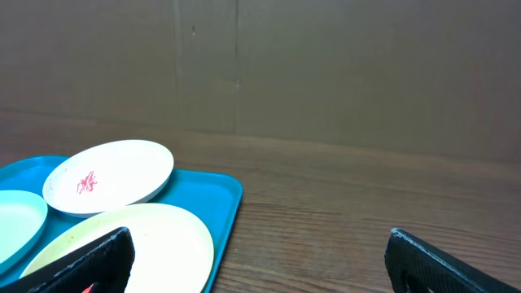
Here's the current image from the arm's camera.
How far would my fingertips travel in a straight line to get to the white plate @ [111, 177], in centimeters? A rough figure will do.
43 cm.
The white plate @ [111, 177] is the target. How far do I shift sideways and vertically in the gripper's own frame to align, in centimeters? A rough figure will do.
Left 25 cm; down 16 cm.
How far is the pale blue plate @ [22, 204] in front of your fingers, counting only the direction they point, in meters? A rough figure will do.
0.23 m.
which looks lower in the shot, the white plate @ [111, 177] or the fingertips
The fingertips.
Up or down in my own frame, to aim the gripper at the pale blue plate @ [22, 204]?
Down.
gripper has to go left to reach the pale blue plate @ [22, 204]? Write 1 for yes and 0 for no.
1
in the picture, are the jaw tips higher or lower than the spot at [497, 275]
Higher.
